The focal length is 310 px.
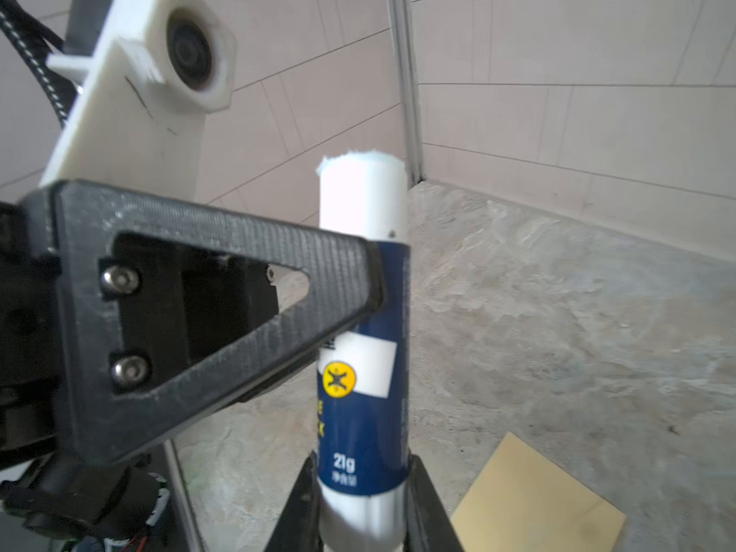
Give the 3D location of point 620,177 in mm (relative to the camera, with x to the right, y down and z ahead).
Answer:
(407, -146, 516)

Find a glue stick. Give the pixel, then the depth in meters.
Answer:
(369, 423), 0.073 meters

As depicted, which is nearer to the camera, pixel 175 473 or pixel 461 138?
pixel 175 473

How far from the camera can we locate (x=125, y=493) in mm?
304

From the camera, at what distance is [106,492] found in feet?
0.912

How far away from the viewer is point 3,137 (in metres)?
0.408

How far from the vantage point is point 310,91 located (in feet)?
2.063

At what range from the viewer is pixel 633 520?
26.3 cm

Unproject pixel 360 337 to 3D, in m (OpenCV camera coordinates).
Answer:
(-0.002, 0.014, 0.074)

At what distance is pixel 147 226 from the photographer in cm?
7.6

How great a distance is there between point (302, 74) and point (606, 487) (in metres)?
0.724

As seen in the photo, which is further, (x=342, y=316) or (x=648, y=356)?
(x=648, y=356)

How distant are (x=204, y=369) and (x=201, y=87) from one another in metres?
0.105

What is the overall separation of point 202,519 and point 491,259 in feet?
1.770

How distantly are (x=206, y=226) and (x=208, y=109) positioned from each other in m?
0.075

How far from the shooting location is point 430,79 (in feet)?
2.307

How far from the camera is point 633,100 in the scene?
46.3 centimetres

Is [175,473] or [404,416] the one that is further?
[175,473]
